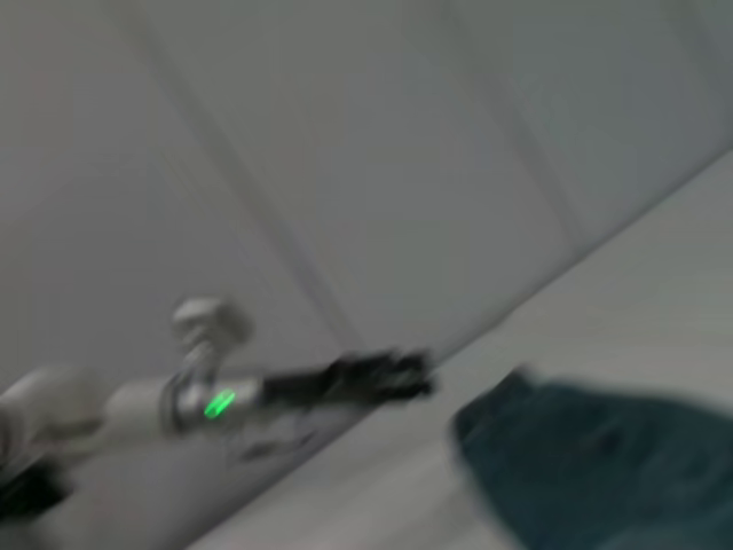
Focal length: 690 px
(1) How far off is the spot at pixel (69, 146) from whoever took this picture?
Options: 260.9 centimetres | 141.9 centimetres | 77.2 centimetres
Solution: 77.2 centimetres
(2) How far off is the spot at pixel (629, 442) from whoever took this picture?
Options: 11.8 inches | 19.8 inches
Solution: 19.8 inches
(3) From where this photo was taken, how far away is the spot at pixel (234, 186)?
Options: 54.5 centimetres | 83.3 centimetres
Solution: 83.3 centimetres
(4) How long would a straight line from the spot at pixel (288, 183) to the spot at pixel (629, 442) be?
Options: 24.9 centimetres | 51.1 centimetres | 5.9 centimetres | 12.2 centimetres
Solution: 51.1 centimetres
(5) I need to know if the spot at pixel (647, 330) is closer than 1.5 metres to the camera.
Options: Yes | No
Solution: Yes
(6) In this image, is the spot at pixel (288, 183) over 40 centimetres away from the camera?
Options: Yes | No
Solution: Yes
